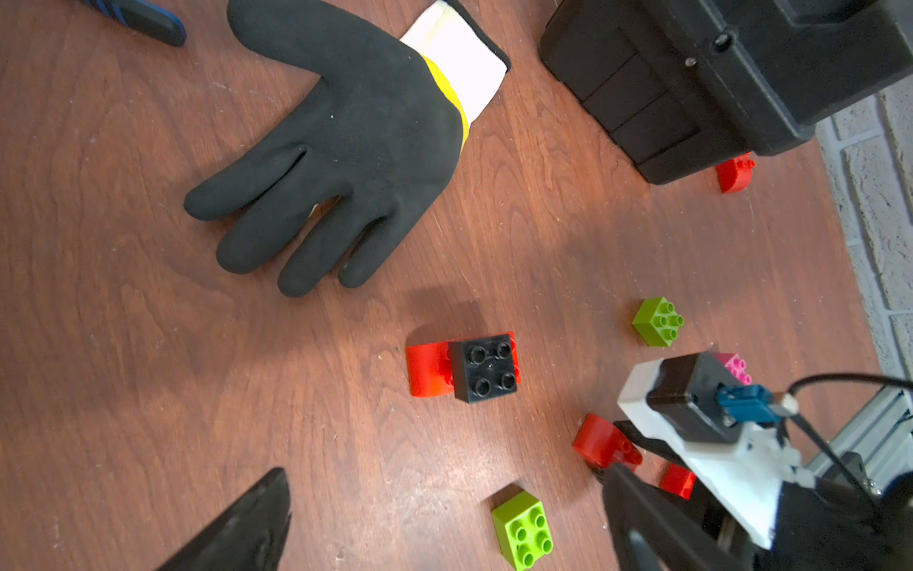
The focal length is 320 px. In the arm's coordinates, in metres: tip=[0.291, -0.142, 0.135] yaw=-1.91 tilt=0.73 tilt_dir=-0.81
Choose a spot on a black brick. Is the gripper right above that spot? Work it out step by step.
Black brick: pixel (486, 368)
Going straight down, the gripper lands at: (379, 409)
Error right in the image ≈ 0.048 m
Error up in the image ≈ 0.026 m
Image right, in the arm's axes = (cos(yaw), sin(yaw)) = (cos(-1.91), sin(-1.91)) = (-0.333, -0.943)
Image up, in the arm's axes = (-sin(yaw), cos(yaw)) = (0.943, -0.333)
Move = error right × image right + error up × image up = 0.048 × (-0.333, -0.943) + 0.026 × (0.943, -0.333) = (0.009, -0.054) m
Target = tip + move = (0.291, -0.142) + (0.009, -0.054) = (0.300, -0.196) m
Length of the move = √(0.009² + (-0.054)²) = 0.055 m
Lined up (within 0.02 m)? 0.055 ≥ 0.02, so no
